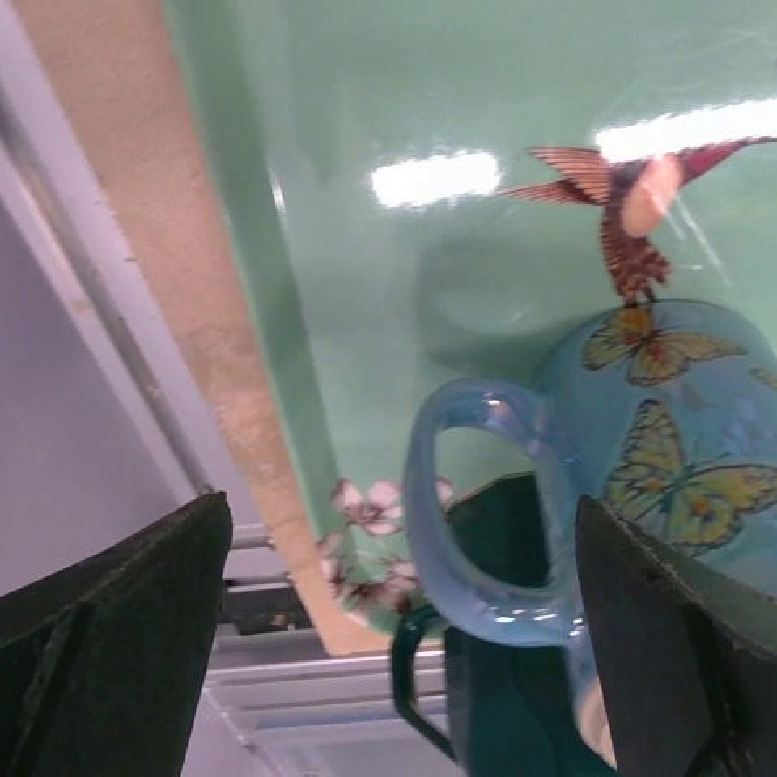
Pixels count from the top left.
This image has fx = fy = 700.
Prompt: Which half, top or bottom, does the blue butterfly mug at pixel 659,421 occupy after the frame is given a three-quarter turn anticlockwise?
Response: bottom

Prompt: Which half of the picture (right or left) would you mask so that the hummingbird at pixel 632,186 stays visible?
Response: left

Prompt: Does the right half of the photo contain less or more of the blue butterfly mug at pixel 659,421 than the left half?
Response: more

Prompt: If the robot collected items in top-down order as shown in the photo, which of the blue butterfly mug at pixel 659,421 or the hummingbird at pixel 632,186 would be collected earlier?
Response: the hummingbird

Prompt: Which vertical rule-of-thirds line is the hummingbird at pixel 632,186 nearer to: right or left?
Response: right

